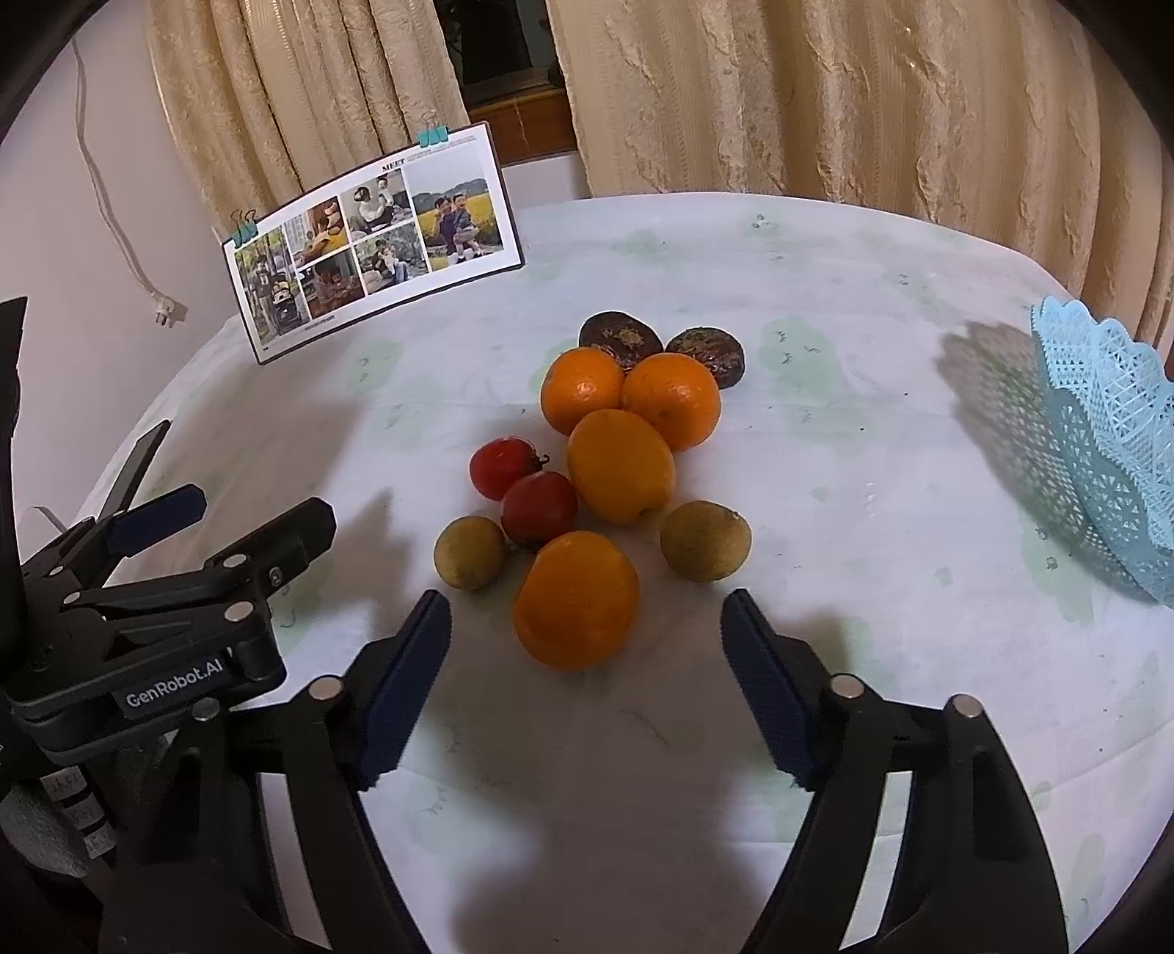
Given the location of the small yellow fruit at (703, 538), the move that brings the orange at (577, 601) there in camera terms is 3.8 cm to the right, 1.4 cm up and 2.0 cm forward.
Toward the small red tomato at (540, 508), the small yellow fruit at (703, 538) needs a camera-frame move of 5.1 cm to the left, 0.8 cm up and 1.9 cm forward.
